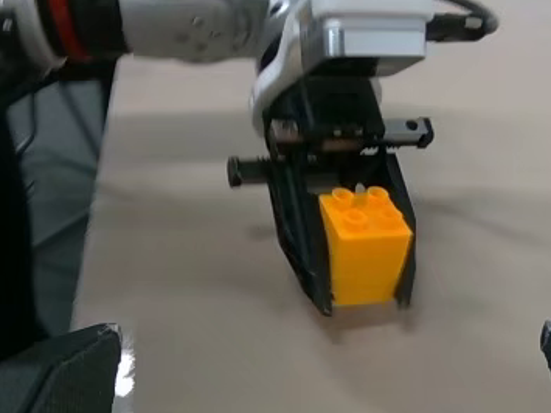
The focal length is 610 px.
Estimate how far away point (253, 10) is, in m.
0.301
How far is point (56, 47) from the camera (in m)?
0.311
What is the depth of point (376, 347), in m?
0.267
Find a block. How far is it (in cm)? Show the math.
Position in the image: (370, 236)
Edges: (362, 192), (378, 301)
Apparent span = sqrt((378 - 362)^2 + (301 - 192)^2) = 110 px
Physical span ≈ 4.9 cm
Distance = focal length * physical span / apparent span = 610 * 4.9 / 110 = 27.2 cm
